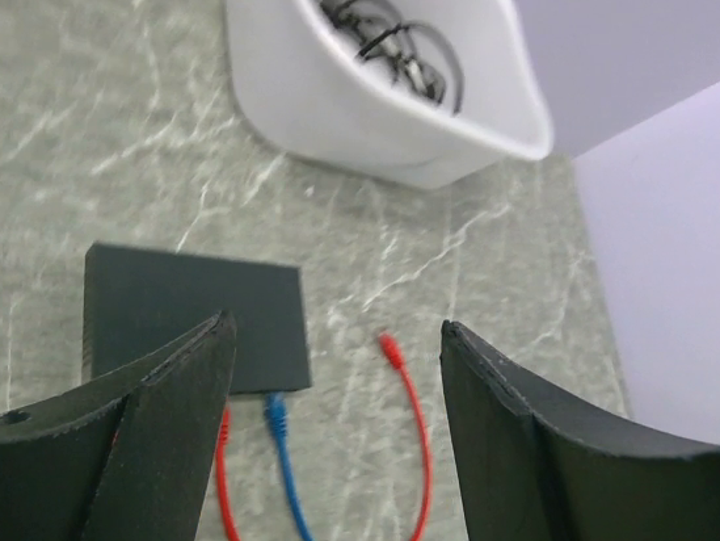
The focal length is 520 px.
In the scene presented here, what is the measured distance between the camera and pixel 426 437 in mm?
487

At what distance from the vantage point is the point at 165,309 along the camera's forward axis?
343 millimetres

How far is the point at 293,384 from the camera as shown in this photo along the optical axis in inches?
15.27

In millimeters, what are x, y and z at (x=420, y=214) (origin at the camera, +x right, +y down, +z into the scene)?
(71, -66, 606)

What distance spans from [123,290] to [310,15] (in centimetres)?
22.5

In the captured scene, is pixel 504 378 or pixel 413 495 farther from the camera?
pixel 413 495

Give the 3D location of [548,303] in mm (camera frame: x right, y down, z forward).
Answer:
(270, 48, 734)

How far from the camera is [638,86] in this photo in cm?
81.9

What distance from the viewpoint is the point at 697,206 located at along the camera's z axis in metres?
0.808

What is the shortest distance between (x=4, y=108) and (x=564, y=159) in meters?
0.875

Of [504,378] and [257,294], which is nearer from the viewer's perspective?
[504,378]

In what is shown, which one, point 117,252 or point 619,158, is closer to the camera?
point 117,252

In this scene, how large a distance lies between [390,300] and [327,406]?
0.138 meters

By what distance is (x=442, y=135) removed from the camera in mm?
450

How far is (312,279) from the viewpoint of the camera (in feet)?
1.533

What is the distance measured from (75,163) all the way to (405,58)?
1.382 feet

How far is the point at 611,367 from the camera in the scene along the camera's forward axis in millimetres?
798
